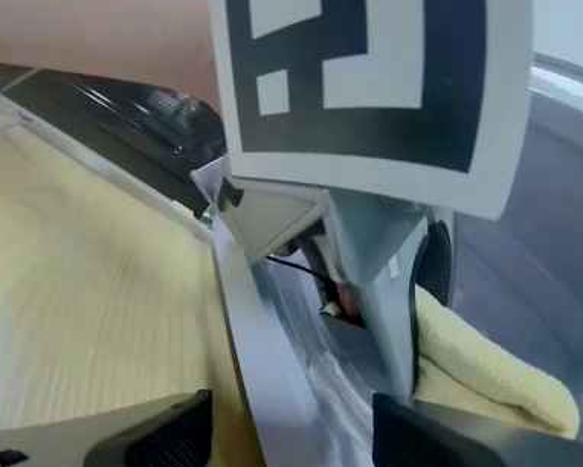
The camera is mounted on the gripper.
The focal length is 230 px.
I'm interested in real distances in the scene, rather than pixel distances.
Input: The spot at (209, 177) from the spot at (217, 351), distance? Reply in plain English.
Output: Around 111 mm.
Input: How far does the camera sit from the spot at (266, 171)? Reply in plain English.
Output: The camera is 69 mm from the spot at (266, 171).
Input: Need the closer of the spot at (392, 234) and the spot at (209, 177) to the camera. Reply in plain English.
Output: That's the spot at (392, 234).
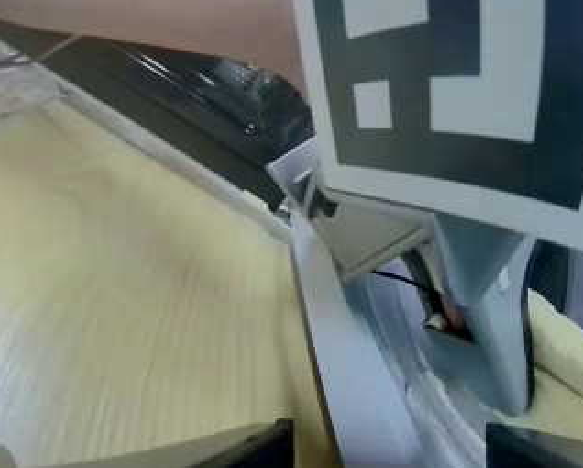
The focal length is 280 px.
Input: The spot at (228, 167) from the spot at (468, 338), distance? Reply in plain English.
Output: Around 206 mm.
Input: How far does the camera sit from the spot at (483, 101)? Reply in plain English.
Output: The camera is 41 mm from the spot at (483, 101).
Input: Need the closer of the spot at (582, 289) and the spot at (468, 338) to the camera. Reply in plain English.
Output: That's the spot at (468, 338).
